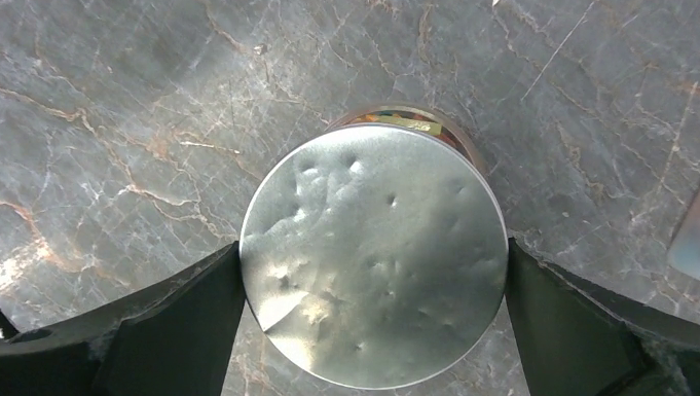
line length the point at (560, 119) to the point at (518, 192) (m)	0.04
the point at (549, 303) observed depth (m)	0.11
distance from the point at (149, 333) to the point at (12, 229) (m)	0.23
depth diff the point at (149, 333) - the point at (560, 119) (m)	-0.14
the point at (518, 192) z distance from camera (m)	0.24
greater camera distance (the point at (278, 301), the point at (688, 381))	point at (278, 301)
